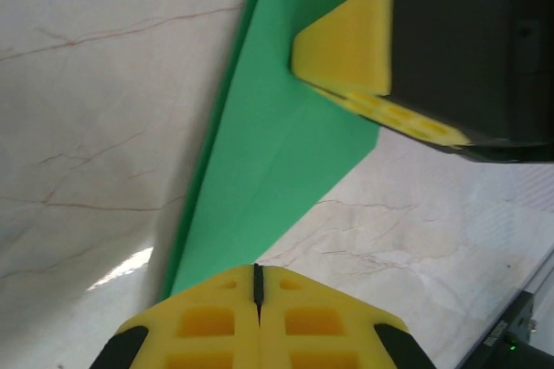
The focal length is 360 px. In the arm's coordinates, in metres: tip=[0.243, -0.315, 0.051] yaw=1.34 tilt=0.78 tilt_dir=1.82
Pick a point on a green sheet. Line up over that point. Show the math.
Green sheet: pixel (281, 145)
Where the gripper would land: (194, 250)
Offset right in the picture ≈ 0.038 m
Offset up in the picture ≈ 0.031 m
Picture right, in the arm's axes = (cos(yaw), sin(yaw)) = (cos(1.34), sin(1.34)) = (0.229, 0.973)
Picture up, in the arm's axes = (-sin(yaw), cos(yaw)) = (-0.973, 0.229)
Move = offset right * picture right + offset up * picture up = 0.038 * (0.229, 0.973) + 0.031 * (-0.973, 0.229) = (-0.021, 0.044) m
Target = tip + move = (0.243, -0.315) + (-0.021, 0.044) = (0.222, -0.271) m
Length of the move = sqrt((-0.021)^2 + 0.044^2) = 0.049 m
Lined up to begin with (within 0.02 m)? 0.049 >= 0.02, so no
